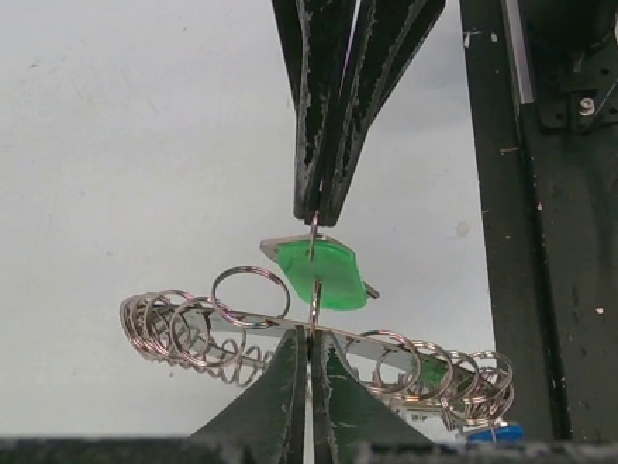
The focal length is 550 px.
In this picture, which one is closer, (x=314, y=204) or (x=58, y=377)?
(x=314, y=204)

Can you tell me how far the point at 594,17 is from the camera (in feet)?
1.419

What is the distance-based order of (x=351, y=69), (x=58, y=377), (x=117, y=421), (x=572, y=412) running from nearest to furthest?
(x=351, y=69), (x=572, y=412), (x=117, y=421), (x=58, y=377)

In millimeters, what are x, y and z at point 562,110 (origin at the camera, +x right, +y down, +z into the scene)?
(203, -97, 445)

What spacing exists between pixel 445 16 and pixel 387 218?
22.1 centimetres

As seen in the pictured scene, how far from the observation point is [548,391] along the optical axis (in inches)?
14.33

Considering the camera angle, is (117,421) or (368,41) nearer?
(368,41)

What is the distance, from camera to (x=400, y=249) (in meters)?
0.434

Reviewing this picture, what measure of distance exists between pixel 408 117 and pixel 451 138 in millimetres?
43

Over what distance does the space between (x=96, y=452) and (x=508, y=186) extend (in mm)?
446

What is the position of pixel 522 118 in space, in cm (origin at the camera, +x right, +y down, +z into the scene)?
(17.7, -9.3, 45.9)

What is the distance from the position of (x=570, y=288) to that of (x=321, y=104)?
32.3cm

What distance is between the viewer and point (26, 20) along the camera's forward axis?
675 millimetres

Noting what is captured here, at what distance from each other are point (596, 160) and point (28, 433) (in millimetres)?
500

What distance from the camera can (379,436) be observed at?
7.7 cm

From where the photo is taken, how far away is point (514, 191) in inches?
17.24

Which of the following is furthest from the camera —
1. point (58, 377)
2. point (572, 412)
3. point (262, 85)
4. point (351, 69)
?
point (262, 85)

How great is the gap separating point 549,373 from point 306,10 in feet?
1.086

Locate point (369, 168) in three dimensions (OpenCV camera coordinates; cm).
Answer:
(5.2, -5.4, 47.5)

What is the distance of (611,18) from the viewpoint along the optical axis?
44.6 centimetres

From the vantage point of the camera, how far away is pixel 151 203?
0.511 m

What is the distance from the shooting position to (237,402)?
0.091 metres

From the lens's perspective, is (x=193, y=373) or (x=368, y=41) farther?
(x=193, y=373)
